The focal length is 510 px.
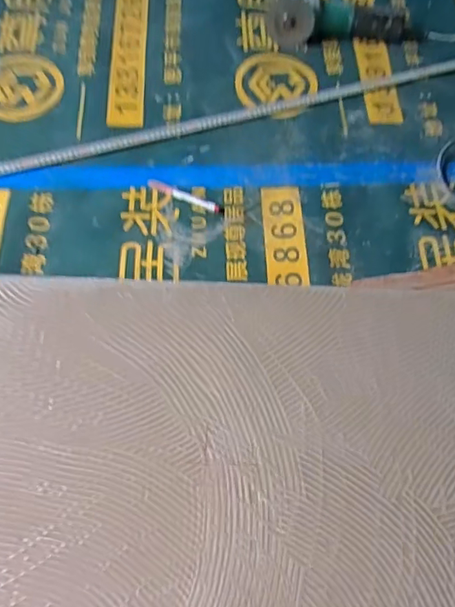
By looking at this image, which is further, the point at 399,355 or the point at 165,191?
the point at 165,191

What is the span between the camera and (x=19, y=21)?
3.569 ft

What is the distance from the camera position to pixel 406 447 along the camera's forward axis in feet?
2.096

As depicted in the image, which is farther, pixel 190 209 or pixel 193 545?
pixel 190 209

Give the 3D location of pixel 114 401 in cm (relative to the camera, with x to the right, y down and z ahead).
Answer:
(-14.5, 12.7, 65.9)

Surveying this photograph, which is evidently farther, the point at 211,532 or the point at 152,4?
the point at 152,4

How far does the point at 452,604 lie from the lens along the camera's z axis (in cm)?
56.0

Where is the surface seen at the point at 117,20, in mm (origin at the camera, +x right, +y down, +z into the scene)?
(-225, -582, 1094)

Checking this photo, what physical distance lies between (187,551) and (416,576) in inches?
10.54

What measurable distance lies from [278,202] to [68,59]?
52.9 centimetres

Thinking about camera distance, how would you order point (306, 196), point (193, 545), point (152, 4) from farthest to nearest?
point (152, 4) > point (306, 196) > point (193, 545)

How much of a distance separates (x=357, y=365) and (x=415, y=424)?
4.18 inches

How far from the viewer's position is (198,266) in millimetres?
824

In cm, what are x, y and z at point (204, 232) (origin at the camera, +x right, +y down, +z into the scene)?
(-3.8, -11.7, 85.8)

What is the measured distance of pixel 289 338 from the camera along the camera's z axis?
70.6cm

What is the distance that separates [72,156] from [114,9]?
395mm

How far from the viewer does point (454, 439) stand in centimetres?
64.0

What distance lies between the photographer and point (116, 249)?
33.01 inches

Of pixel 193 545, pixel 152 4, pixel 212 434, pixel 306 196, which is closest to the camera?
pixel 193 545

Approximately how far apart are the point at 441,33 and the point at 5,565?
1.205 meters

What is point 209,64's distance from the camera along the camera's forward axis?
3.359 feet

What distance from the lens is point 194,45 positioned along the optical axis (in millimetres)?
1056
